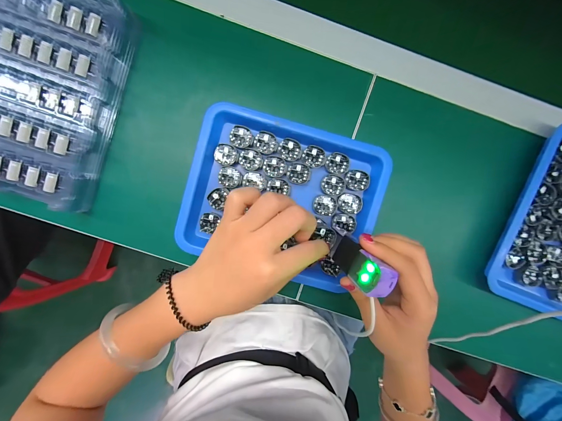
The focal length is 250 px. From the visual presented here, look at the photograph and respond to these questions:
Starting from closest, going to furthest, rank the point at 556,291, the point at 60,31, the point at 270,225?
the point at 270,225 < the point at 60,31 < the point at 556,291

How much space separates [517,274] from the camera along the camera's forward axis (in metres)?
0.309

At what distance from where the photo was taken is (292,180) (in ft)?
0.968

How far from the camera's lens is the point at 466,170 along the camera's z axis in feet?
1.078

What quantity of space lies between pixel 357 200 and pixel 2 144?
39.9 cm

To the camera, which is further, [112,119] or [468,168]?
[468,168]

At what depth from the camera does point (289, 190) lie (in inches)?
11.72

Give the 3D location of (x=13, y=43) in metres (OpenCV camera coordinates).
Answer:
(-0.278, -0.173, 0.255)

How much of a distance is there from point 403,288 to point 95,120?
35.4 cm

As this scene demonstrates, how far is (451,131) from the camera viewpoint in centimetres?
32.1

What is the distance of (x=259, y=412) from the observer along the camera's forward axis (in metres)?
0.225

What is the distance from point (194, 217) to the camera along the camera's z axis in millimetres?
285

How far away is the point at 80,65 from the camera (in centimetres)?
25.8

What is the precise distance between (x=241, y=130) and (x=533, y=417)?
849 millimetres

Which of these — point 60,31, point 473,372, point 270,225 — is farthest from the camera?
point 473,372

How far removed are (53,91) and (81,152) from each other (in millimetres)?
68

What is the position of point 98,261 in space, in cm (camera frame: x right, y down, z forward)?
(-65.5, 18.3, 88.4)

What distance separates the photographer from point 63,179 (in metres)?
0.270

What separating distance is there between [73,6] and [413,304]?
43.3 cm

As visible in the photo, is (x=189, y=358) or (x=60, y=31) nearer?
(x=60, y=31)

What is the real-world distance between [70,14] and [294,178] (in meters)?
0.290

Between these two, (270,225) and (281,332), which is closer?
(270,225)

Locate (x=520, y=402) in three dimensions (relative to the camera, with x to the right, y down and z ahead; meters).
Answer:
(0.552, 0.442, 0.566)
